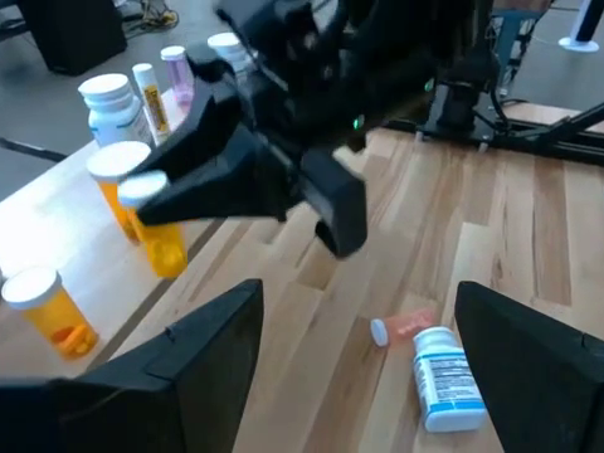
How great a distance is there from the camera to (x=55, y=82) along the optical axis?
314.9 centimetres

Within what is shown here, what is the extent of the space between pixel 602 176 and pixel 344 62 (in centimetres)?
58.3

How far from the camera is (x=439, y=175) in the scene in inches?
24.23

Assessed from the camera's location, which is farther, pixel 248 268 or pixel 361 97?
pixel 248 268

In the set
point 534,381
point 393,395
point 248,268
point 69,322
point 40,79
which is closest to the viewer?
point 534,381

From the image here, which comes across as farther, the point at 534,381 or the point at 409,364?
the point at 409,364

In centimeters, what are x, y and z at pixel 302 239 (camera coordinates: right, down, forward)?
(0.2, 1.7, 53.2)

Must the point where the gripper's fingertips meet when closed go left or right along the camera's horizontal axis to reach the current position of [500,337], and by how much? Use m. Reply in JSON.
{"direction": "right", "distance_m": 0.023}

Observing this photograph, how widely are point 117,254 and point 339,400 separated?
0.228m

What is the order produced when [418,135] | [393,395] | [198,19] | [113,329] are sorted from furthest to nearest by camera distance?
[198,19]
[418,135]
[393,395]
[113,329]

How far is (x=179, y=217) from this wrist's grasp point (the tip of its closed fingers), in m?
0.129

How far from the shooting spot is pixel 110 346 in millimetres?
267

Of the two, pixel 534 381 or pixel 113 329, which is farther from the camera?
pixel 113 329

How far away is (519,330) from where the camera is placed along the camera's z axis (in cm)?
7.5

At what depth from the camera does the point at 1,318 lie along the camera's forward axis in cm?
28.2

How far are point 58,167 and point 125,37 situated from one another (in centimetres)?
388.9

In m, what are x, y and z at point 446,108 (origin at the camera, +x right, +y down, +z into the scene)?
(0.243, -0.198, 0.671)

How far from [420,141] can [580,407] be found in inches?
26.50

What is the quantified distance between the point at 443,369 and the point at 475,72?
47.0cm

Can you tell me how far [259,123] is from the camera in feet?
0.668

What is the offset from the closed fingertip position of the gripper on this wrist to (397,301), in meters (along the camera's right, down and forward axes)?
(0.089, 0.064, 0.341)

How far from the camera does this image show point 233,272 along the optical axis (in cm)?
49.8

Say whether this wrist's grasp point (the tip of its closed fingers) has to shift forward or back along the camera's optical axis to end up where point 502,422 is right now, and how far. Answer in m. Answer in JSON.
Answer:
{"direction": "back", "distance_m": 0.026}

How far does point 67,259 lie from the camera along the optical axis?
1.052 feet

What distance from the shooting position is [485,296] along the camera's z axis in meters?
0.091

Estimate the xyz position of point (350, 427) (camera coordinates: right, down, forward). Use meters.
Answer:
(0.043, 0.176, 0.353)

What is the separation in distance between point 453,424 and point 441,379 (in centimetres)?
3.7
